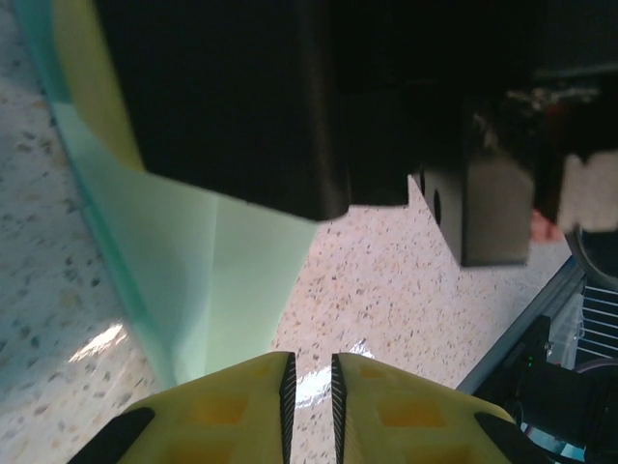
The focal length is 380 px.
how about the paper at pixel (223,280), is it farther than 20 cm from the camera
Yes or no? no
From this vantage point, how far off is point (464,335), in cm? around 28.5 cm
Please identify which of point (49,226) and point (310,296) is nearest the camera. point (49,226)
